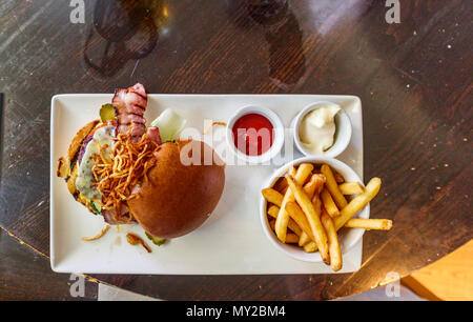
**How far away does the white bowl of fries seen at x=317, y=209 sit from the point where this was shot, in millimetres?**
454

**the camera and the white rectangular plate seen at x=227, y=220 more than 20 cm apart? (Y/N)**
Y

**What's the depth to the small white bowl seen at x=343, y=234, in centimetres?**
48.2

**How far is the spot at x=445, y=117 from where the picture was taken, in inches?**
22.5

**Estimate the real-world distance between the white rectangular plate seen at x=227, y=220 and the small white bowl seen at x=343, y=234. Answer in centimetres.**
13.7

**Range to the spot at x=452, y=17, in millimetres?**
575

